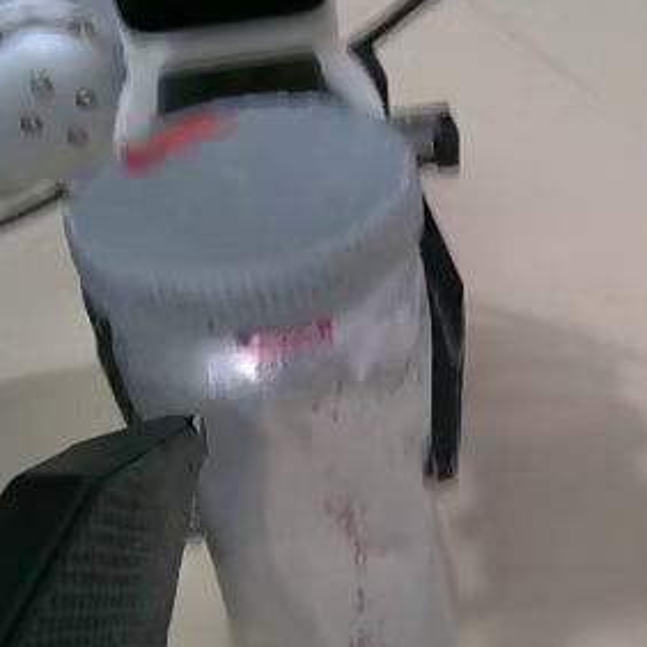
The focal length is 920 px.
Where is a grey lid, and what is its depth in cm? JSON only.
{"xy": [262, 223], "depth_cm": 11.8}
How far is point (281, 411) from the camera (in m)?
0.119
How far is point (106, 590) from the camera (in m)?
0.075
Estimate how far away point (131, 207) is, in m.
0.123
